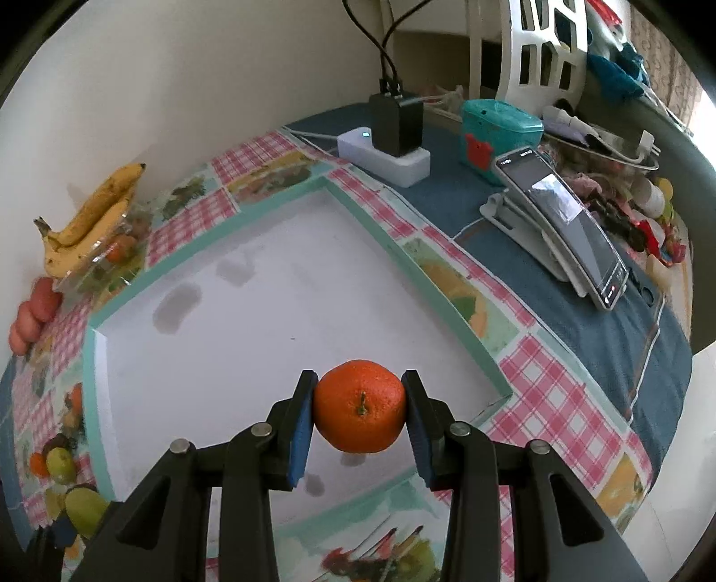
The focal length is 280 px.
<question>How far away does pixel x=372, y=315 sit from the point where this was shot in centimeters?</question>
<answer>18.7</answer>
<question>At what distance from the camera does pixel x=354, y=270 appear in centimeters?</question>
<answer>20.7</answer>
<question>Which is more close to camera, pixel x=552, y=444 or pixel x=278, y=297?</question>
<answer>pixel x=552, y=444</answer>
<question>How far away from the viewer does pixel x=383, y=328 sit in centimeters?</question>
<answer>18.1</answer>
